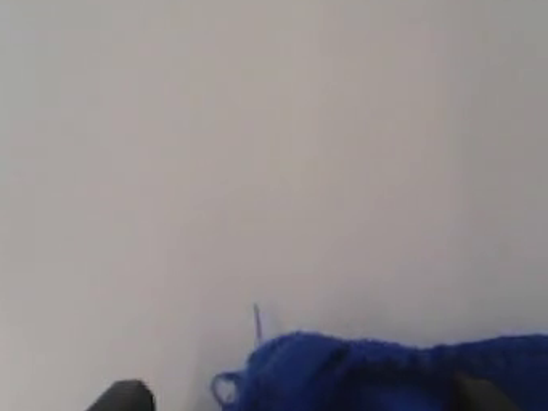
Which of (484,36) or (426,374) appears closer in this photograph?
(426,374)

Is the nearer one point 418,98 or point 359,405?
point 359,405

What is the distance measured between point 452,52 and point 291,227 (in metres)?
0.053

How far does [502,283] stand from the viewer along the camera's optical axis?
6.31 inches

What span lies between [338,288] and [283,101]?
1.65 inches

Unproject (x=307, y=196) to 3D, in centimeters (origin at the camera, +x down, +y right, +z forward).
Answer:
(-0.2, 0.7, 16.5)

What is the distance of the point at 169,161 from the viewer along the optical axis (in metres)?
0.167

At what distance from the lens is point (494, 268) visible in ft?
0.528

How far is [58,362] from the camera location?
155 mm

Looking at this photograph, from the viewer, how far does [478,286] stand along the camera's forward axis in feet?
0.525

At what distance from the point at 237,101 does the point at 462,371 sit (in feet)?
0.238

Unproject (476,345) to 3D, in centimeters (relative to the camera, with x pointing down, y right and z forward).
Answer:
(2.7, 3.8, 14.8)

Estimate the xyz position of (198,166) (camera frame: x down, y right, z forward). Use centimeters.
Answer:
(-0.8, -1.6, 16.6)

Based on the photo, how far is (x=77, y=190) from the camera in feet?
0.541

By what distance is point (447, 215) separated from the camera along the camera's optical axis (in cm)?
16.4

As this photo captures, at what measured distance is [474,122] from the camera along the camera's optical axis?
169 mm

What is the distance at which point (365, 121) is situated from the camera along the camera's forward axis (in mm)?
169

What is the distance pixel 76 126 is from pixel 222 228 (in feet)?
0.125

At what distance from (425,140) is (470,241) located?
0.024m

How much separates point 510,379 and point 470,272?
0.081 feet
